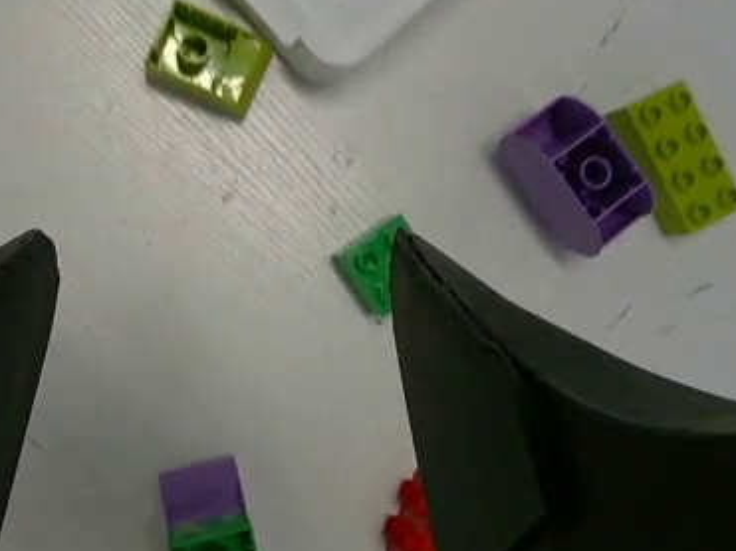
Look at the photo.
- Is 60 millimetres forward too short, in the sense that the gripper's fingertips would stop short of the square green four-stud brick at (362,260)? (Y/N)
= Y
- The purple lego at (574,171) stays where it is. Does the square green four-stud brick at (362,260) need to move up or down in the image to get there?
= up
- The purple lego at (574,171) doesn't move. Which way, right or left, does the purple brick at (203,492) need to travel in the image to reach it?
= right
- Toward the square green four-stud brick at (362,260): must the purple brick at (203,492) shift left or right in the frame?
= right
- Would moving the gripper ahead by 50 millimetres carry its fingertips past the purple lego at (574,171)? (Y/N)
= N
